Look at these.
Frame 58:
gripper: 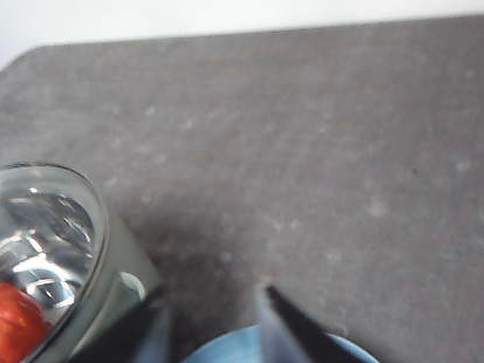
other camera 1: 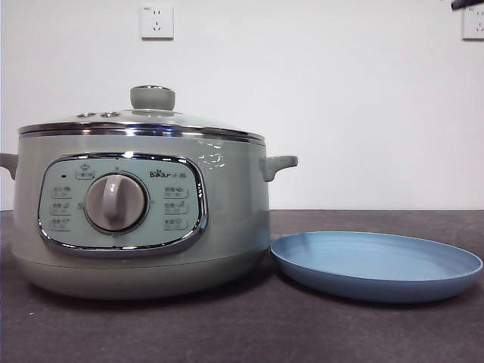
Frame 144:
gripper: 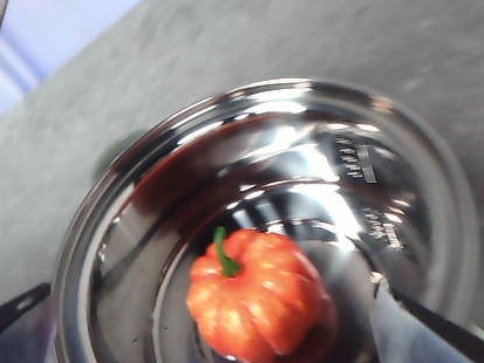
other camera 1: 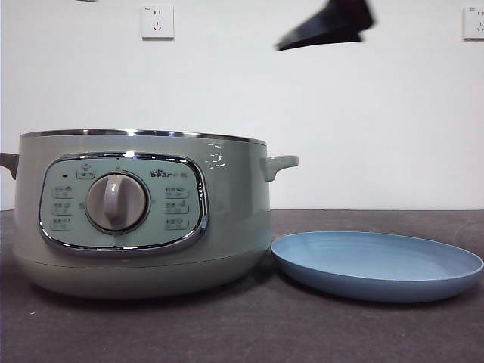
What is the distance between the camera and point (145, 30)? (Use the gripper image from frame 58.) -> 0.907 meters
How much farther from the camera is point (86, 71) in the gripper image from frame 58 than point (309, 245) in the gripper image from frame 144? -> 0.499 meters
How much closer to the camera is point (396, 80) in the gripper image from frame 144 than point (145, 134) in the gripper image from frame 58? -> 0.190 meters
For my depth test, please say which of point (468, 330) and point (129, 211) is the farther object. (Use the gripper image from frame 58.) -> Point (129, 211)
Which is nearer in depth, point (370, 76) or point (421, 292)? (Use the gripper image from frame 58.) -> Point (421, 292)
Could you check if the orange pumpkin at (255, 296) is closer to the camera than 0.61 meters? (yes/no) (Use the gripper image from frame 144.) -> Yes
